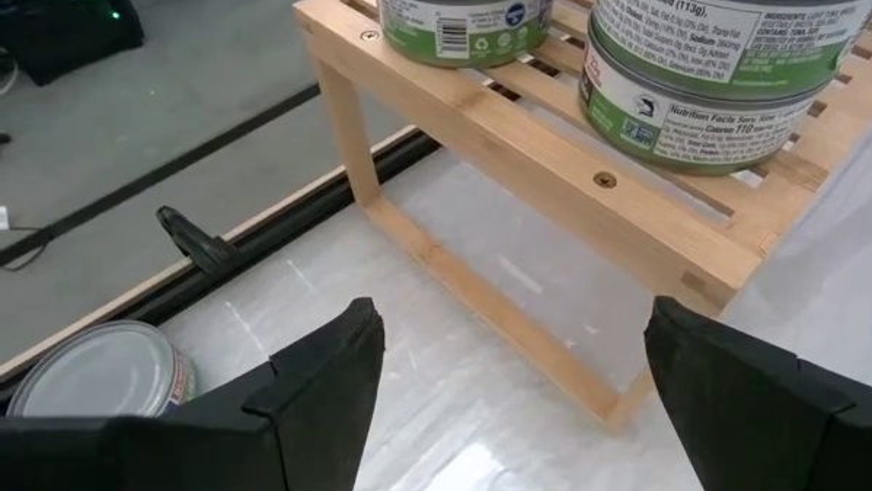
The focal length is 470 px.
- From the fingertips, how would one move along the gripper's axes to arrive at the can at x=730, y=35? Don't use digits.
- Sixty-one millimetres to the right / sixty-five millimetres up / forty-four millimetres forward.
